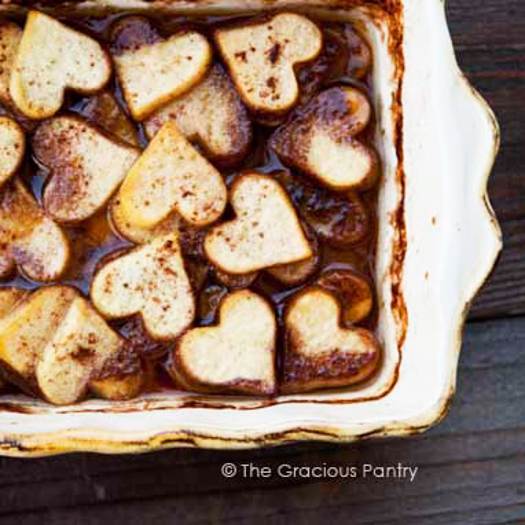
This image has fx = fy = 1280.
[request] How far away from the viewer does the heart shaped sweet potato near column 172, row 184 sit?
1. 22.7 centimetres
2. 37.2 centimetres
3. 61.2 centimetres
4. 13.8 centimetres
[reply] 3
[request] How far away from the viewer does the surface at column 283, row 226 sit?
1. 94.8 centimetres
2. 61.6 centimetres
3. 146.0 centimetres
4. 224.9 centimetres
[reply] 2
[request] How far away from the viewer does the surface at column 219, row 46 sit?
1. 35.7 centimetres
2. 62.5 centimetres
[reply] 2
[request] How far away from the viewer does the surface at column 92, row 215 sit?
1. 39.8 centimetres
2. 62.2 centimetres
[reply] 2
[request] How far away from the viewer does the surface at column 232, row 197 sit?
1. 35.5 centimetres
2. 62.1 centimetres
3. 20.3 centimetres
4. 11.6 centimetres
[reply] 2
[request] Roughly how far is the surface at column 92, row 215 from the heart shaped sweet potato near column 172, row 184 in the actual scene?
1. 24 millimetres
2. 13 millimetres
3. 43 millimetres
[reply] 3
